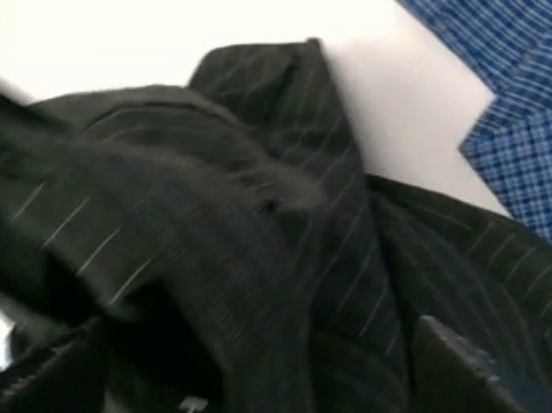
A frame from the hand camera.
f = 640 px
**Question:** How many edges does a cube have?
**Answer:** Twelve edges

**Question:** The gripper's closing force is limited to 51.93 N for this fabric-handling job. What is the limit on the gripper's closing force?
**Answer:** The closing force limit is 51.93 N.

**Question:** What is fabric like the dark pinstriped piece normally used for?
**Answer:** It is normally used to make clothing.

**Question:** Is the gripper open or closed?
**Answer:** It appears to be open, with its blurry fingers apart near the two lower corners.

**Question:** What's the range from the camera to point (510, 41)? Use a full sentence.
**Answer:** In this image, the depth of point (510, 41) is roughly 0.353 meters.

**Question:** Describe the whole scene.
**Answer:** A crumpled dark cloth with thin pale stripes fills most of the view. A blue checked cloth lies at the upper right, and a plain white surface shows behind them.

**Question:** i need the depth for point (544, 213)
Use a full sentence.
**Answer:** Point (544, 213) appears at a camera distance of 0.328 meters.

